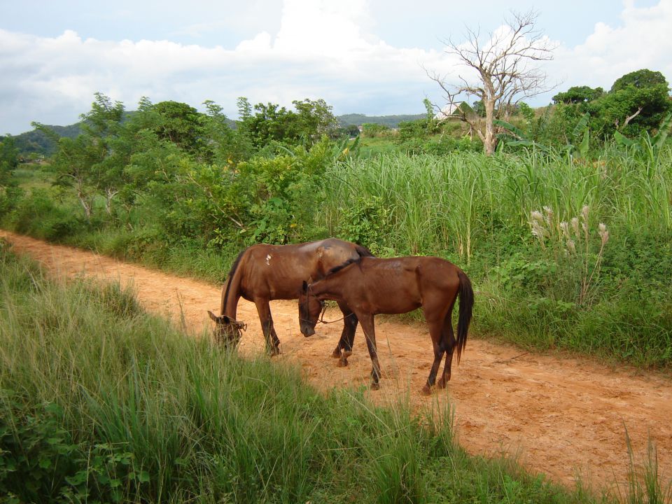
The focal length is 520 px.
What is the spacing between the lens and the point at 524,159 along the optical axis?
8.32 metres

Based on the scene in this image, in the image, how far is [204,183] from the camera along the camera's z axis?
376 inches

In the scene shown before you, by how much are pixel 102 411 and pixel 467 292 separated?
10.2ft

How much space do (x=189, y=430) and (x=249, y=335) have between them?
357 centimetres

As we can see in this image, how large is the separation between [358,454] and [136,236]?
938cm

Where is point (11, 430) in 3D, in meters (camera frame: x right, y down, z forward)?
(-1.80, 0.99, 2.91)

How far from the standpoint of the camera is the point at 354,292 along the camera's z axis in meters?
5.04

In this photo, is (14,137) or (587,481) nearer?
(587,481)

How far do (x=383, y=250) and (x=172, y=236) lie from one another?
4.72 meters

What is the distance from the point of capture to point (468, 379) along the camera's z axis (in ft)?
17.2

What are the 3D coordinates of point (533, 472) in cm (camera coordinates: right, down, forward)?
(130, 146, 346)

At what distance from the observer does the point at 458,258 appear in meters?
7.89

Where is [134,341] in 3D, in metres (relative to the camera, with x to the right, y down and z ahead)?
(-1.66, 0.74, 4.32)

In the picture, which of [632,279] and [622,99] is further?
[622,99]

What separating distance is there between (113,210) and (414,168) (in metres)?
8.60

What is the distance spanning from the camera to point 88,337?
13.6ft

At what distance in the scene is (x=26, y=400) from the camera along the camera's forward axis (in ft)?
11.1

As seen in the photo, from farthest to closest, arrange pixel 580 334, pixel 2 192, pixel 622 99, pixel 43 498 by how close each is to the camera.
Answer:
pixel 622 99
pixel 2 192
pixel 580 334
pixel 43 498

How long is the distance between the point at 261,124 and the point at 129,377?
747 inches

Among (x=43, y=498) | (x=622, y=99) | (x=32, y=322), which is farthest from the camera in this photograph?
(x=622, y=99)

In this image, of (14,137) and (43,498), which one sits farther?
(14,137)

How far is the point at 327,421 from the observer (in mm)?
3678

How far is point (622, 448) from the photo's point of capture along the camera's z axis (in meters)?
3.89
